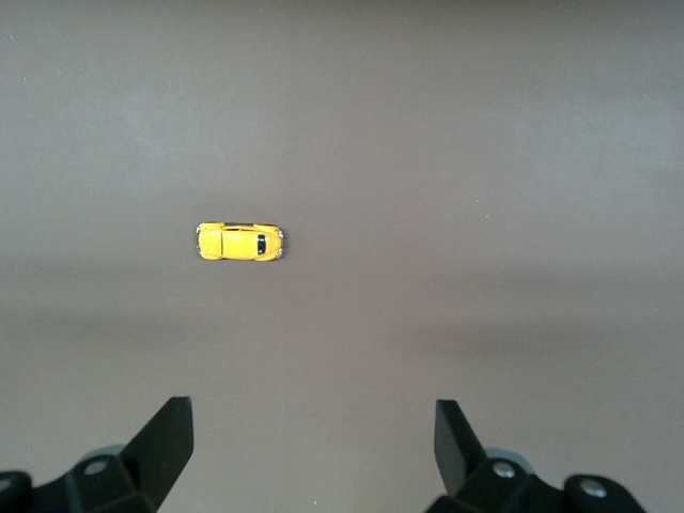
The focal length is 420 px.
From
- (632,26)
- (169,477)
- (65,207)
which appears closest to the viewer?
(169,477)

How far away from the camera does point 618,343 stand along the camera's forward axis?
53.9cm

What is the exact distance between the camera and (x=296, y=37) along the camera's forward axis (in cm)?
49.5

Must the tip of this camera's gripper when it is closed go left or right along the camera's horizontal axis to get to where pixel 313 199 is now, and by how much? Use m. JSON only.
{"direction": "left", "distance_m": 0.029}

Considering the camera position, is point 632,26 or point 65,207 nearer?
point 632,26

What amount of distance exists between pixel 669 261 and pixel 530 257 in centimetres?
17.5

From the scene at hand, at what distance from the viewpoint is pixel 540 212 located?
0.52m

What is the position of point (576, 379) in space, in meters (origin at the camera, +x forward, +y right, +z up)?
(0.548, 0.310, -0.163)

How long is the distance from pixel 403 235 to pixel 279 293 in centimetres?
17.9

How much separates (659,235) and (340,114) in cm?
42.9

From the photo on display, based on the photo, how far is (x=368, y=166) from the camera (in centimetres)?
51.8

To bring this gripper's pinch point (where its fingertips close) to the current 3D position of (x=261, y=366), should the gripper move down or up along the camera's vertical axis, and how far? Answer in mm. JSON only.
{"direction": "down", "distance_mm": 88}

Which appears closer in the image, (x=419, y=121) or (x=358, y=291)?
(x=419, y=121)

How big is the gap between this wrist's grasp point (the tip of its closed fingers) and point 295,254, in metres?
0.38

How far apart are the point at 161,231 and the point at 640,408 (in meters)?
0.68

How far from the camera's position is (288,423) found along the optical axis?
1.888 feet

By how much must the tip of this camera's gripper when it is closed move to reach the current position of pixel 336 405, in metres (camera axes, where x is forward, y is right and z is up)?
(0.405, -0.001, -0.143)

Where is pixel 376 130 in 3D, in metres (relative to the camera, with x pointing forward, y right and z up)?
(0.511, 0.040, 0.157)

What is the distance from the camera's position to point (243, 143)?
0.52 m

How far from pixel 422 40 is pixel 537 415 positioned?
507mm

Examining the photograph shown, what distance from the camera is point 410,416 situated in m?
0.57

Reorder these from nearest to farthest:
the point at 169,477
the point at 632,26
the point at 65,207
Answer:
1. the point at 169,477
2. the point at 632,26
3. the point at 65,207

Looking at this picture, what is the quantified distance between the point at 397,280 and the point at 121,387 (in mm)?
412

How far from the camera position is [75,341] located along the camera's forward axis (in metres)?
0.57

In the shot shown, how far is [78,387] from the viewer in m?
0.58

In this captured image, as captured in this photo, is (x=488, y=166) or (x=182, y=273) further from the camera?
(x=182, y=273)

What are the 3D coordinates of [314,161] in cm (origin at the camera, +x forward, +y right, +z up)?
(51.9, -3.8, 12.1)
